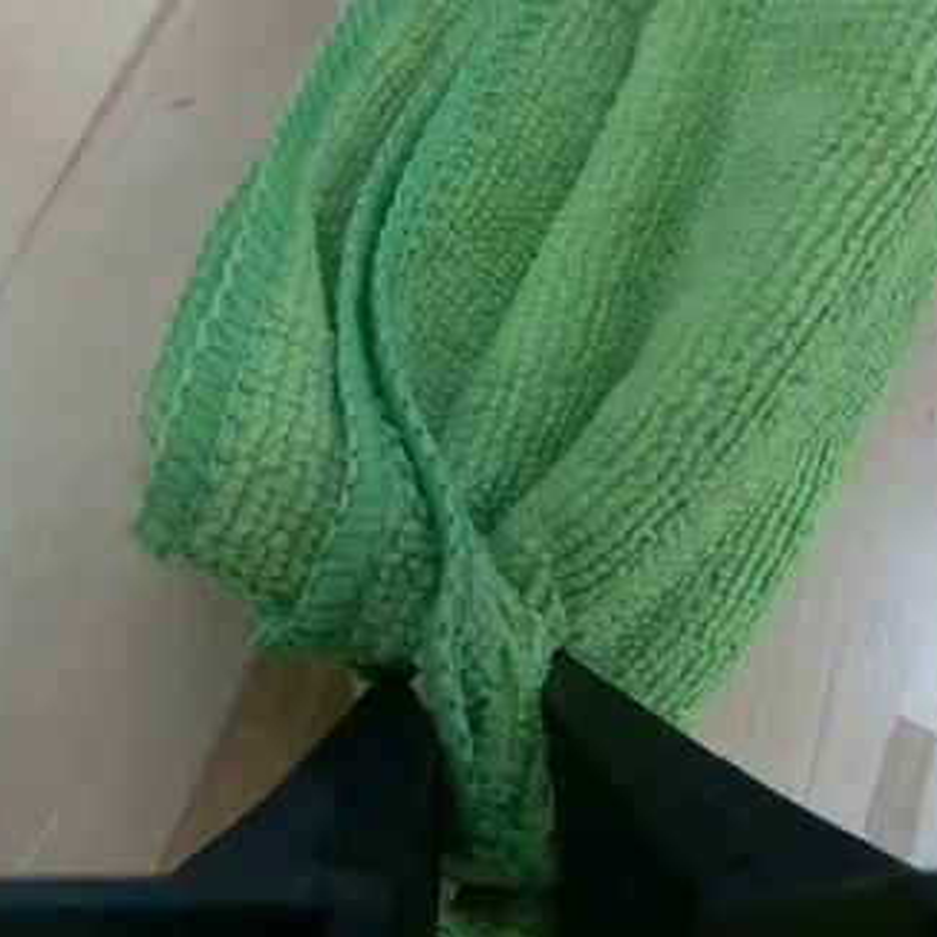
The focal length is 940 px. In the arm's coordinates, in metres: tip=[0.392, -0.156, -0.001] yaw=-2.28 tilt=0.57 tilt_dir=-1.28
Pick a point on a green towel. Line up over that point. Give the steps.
Green towel: pixel (580, 318)
Spot straight below the gripper: (453, 689)
Error right in the image ≈ 0.013 m
Error up in the image ≈ 0.045 m
Image right, in the arm's axes = (cos(yaw), sin(yaw)) = (cos(-2.28), sin(-2.28)) = (-0.651, -0.759)
Image up, in the arm's axes = (-sin(yaw), cos(yaw)) = (0.759, -0.651)
Move = error right * image right + error up * image up = 0.013 * (-0.651, -0.759) + 0.045 * (0.759, -0.651) = (0.026, -0.039) m
Goal = tip + move = (0.392, -0.156) + (0.026, -0.039) = (0.418, -0.195) m
Distance to move = sqrt(0.026^2 + (-0.039)^2) = 0.047 m
Lined up before the move (within 0.02 m)? 0.047 >= 0.02, so no
